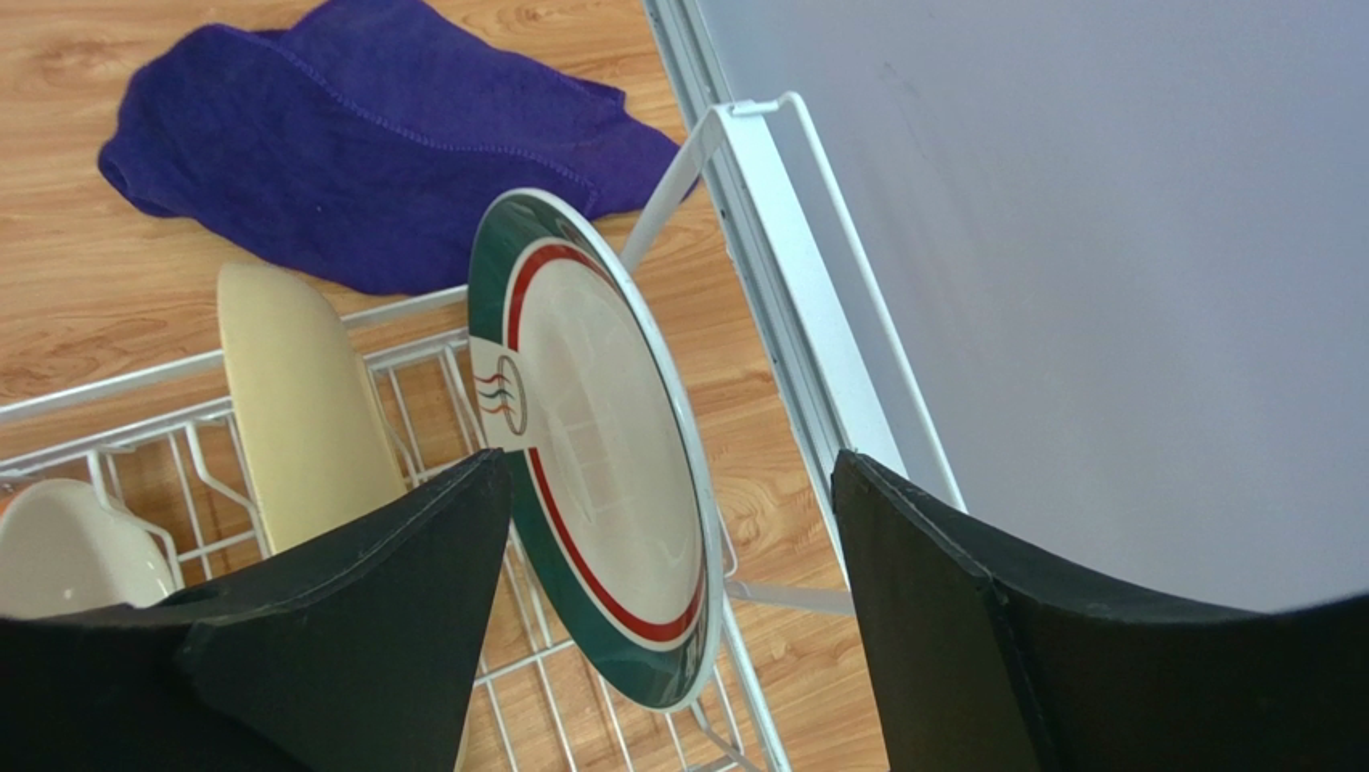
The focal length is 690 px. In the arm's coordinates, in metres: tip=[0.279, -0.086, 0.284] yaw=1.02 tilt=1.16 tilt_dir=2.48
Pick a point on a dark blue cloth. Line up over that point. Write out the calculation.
Dark blue cloth: pixel (335, 135)
Where the gripper would land: (565, 529)
Error right in the image ≈ -0.150 m
Error up in the image ≈ 0.233 m
Image right, in the arm's axes = (cos(yaw), sin(yaw)) = (cos(1.02), sin(1.02)) = (0.523, 0.852)
Image up, in the arm's axes = (-sin(yaw), cos(yaw)) = (-0.852, 0.523)
Move = error right × image right + error up × image up = -0.150 × (0.523, 0.852) + 0.233 × (-0.852, 0.523) = (-0.277, -0.006) m
Goal = tip + move = (0.279, -0.086) + (-0.277, -0.006) = (0.002, -0.092) m
Length of the move = √((-0.277)² + (-0.006)²) = 0.277 m
Lined up to begin with (within 0.02 m)? 0.277 ≥ 0.02, so no
